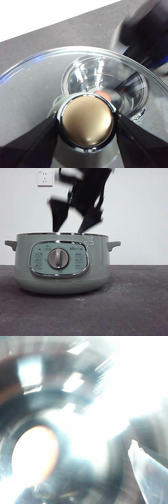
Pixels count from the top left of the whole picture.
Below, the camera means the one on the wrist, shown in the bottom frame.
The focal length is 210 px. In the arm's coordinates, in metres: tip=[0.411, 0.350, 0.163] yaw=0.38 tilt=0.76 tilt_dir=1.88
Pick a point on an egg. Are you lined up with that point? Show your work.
Egg: at (35, 455)
Going straight down, the gripper lands at: (56, 467)
Offset right in the picture ≈ -0.028 m
Offset up in the picture ≈ 0.014 m
Picture right, in the arm's axes = (cos(yaw), sin(yaw)) = (cos(0.38), sin(0.38)) = (0.929, 0.371)
Picture up, in the arm's axes = (-sin(yaw), cos(yaw)) = (-0.371, 0.929)
Move = offset right × picture right + offset up × picture up = -0.028 × (0.929, 0.371) + 0.014 × (-0.371, 0.929) = (-0.031, 0.003) m
Goal = tip + move = (0.411, 0.350) + (-0.031, 0.003) = (0.380, 0.353) m
Distance to move = √((-0.031)² + 0.003²) = 0.031 m
Lined up (within 0.02 m)? 0.031 ≥ 0.02, so no
